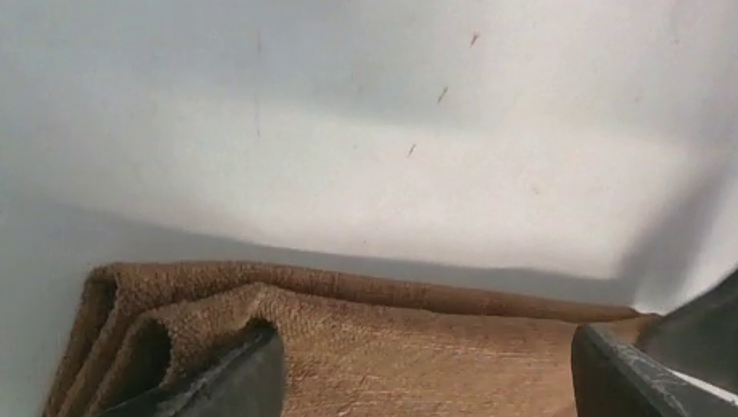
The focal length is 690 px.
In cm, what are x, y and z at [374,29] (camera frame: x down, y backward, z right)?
(-3.6, -14.4, 0.2)

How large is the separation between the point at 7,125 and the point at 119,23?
0.022 m

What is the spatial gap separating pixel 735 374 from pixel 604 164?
0.418 feet

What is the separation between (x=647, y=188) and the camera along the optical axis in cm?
25.8

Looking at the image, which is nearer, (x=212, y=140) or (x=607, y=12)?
(x=212, y=140)

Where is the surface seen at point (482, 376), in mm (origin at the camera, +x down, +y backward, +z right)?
(51, -203, 34)

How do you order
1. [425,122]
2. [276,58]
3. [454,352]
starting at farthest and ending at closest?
[454,352], [425,122], [276,58]

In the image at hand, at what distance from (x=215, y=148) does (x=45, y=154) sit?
2.9cm

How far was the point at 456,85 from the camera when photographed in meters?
0.166

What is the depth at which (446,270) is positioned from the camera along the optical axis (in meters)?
0.189

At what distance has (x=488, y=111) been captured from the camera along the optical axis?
177 millimetres

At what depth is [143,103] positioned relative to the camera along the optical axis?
11.7 centimetres

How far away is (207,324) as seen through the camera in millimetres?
132

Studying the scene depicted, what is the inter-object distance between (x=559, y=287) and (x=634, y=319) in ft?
0.172

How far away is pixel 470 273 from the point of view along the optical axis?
7.78 inches

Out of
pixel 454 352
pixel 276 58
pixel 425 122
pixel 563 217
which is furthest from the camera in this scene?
pixel 563 217

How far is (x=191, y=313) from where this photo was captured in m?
0.129

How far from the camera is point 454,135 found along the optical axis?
17.1 centimetres

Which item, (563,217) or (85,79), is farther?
(563,217)

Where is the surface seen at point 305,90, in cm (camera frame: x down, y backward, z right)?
(-2.3, -13.8, -1.2)

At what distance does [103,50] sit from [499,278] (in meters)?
0.136

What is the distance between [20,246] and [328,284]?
6.6cm

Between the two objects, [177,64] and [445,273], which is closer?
[177,64]
